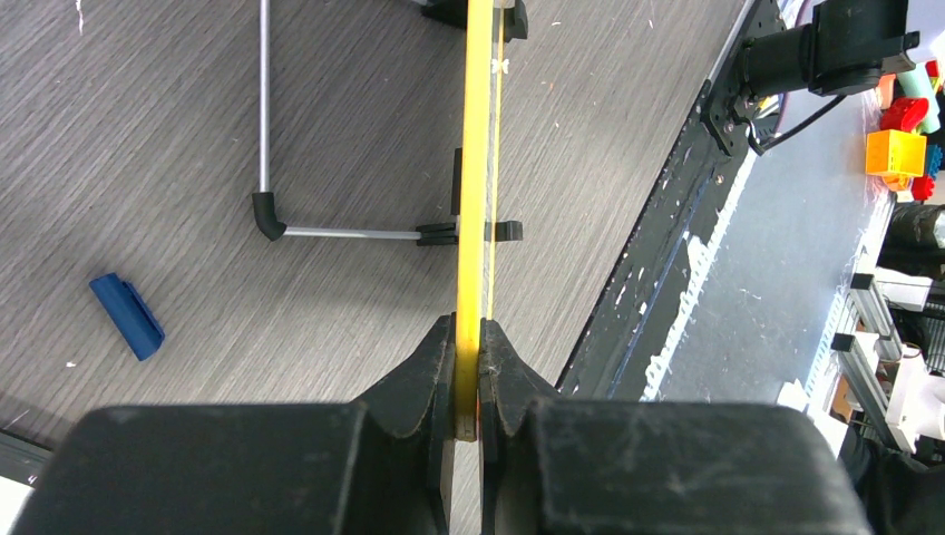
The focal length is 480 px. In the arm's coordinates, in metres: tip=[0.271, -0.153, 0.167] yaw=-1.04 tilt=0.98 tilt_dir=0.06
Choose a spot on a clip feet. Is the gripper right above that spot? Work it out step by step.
Clip feet: at (503, 231)
Where the gripper would land: (316, 292)
Offset right in the image ≈ 0.118 m
Offset up in the image ≈ 0.037 m
Image right, in the arm's axes = (cos(yaw), sin(yaw)) = (cos(-1.04), sin(-1.04)) = (0.506, -0.862)
Image up, in the arm's axes = (-sin(yaw), cos(yaw)) = (0.862, 0.506)
Move = offset right × image right + offset up × image up = 0.118 × (0.506, -0.862) + 0.037 × (0.862, 0.506) = (0.092, -0.083) m
New position = tip + move = (0.271, -0.153) + (0.092, -0.083) = (0.363, -0.236) m
Distance to move = √(0.092² + (-0.083)²) = 0.124 m
Lined up (within 0.02 m)? 0.124 ≥ 0.02, so no
